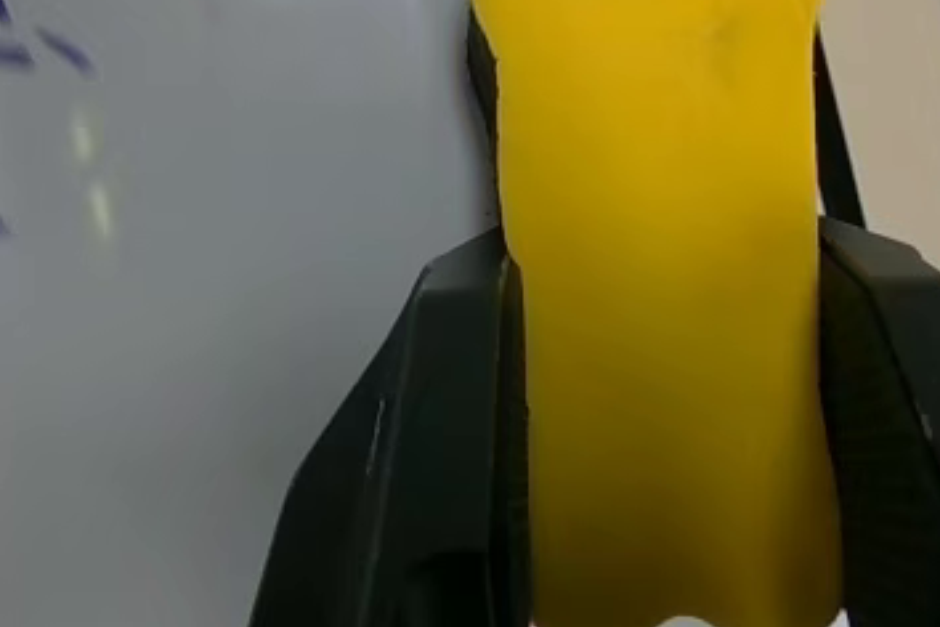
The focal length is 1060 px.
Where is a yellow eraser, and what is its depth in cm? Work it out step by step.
Pixel: (643, 22)
Edges: (518, 270), (815, 257)
Size in pixels = sqrt((815 - 518)^2 + (270 - 257)^2) = 297 px
True size: about 2.5 cm
Distance = focal length * true size / size in pixels = 1060 * 2.5 / 297 = 8.9 cm
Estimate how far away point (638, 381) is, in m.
0.086
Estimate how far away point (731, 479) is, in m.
0.085
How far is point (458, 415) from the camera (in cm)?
6.9
